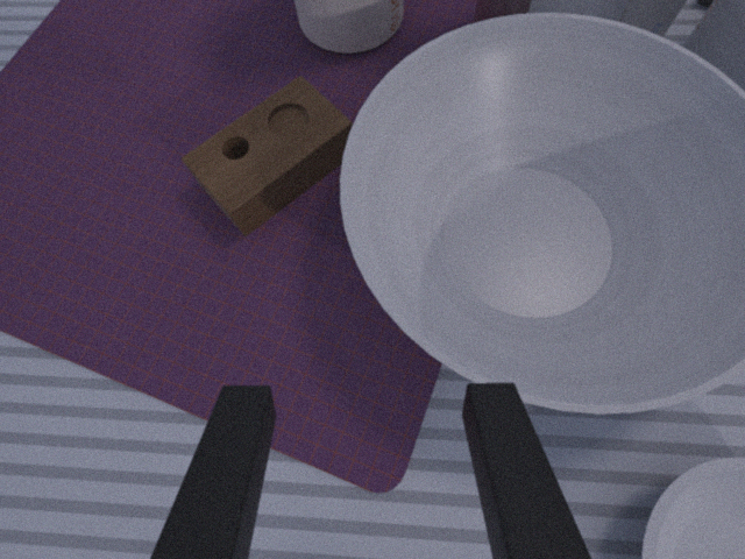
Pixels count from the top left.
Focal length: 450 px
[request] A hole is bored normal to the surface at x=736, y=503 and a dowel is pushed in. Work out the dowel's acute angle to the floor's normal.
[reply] about 41°
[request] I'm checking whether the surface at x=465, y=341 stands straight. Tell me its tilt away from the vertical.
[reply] about 40°
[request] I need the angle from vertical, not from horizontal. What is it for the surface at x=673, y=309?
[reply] about 42°
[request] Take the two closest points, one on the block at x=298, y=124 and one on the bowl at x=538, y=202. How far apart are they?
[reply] about 3.1 centimetres
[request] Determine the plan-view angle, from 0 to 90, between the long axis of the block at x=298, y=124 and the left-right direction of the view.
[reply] about 41°
